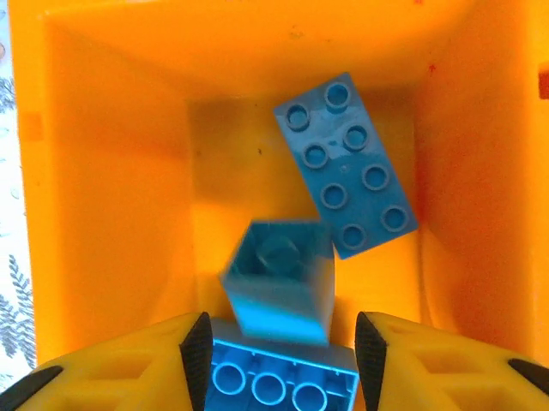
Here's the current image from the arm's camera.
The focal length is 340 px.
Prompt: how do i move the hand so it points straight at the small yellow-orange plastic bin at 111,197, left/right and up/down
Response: 4.9 centimeters left and 3.3 centimeters up

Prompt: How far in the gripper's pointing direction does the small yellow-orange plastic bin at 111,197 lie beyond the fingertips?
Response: about 1.6 centimeters

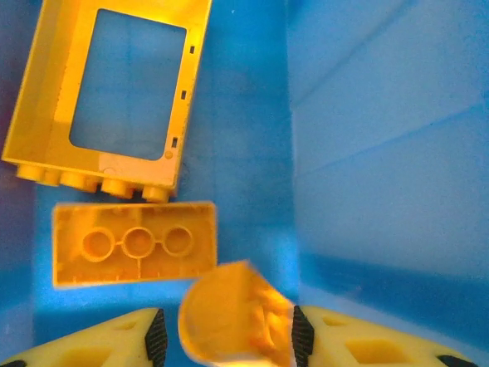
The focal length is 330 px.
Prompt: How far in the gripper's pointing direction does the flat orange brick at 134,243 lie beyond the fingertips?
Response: about 4.6 centimeters

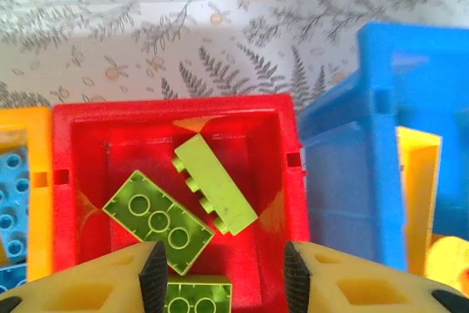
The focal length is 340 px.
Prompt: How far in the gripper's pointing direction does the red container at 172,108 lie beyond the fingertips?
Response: about 8.7 centimeters

